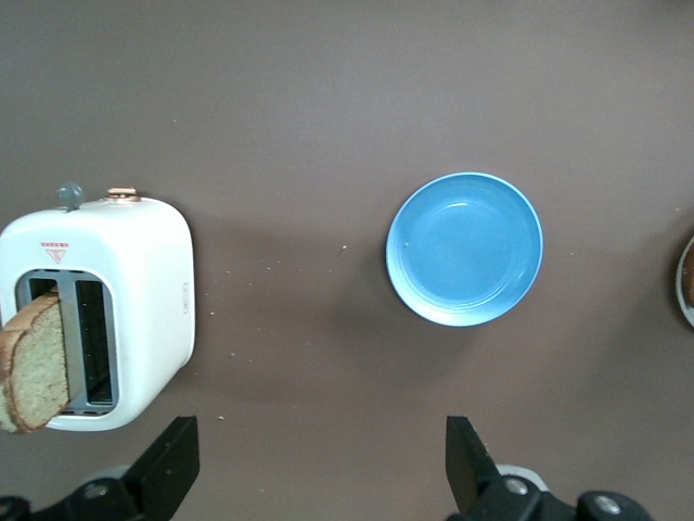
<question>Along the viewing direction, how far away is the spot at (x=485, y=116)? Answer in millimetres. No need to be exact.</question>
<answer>516</answer>
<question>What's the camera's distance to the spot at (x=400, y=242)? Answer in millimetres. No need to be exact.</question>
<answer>538</answer>
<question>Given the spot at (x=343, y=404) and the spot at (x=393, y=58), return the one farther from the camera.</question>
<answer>spot at (x=343, y=404)</answer>
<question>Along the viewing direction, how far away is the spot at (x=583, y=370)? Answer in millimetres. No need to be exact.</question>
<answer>598</answer>
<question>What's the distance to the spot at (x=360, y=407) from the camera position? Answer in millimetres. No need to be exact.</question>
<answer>603</answer>
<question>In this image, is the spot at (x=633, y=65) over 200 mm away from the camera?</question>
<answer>Yes</answer>
